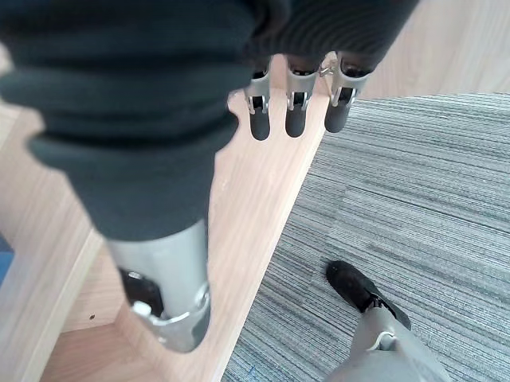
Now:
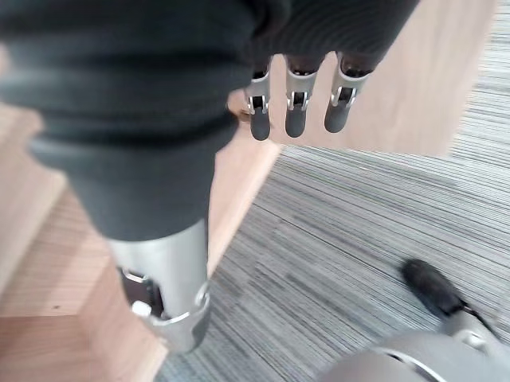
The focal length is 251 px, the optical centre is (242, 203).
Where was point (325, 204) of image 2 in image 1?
[401, 162]
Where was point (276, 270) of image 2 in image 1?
[353, 242]
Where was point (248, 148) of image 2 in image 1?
hidden
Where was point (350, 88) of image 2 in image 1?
on the gripper
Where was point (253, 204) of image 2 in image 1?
[310, 175]
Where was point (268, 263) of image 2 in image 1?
[341, 235]
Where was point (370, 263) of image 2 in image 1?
[470, 221]
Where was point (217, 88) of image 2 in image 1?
on the gripper
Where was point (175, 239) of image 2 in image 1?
on the gripper
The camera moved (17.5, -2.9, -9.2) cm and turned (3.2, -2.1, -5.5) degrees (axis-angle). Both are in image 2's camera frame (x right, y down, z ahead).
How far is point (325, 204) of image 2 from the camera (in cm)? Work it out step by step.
In image 1: (401, 162)
Lens distortion: small
Without the rotation = (401, 162) rotated by (-3.2, 2.1, 5.5) degrees = (416, 192)
Shift in x = 416 - 325 = 91 px
Pixels from centre = 416 - 242 = 174 px
Depth = (focal length * move right - pixels from centre * move ahead) / shift = (251 * 17.5 - 174 * (-9.2)) / 91 = (4392.5 - (-1600.8)) / 91 = 5993.3 / 91 = 65.9 cm
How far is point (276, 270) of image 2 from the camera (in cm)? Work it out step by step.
In image 1: (353, 242)
Lens distortion: small
Without the rotation = (353, 242) rotated by (-3.2, 2.1, 5.5) degrees = (360, 269)
Shift in x = 360 - 276 = 84 px
Pixels from centre = 360 - 242 = 118 px
Depth = (focal length * move right - pixels from centre * move ahead) / shift = (251 * 17.5 - 118 * (-9.2)) / 84 = (4392.5 - (-1085.6)) / 84 = 5478.1 / 84 = 65.2 cm
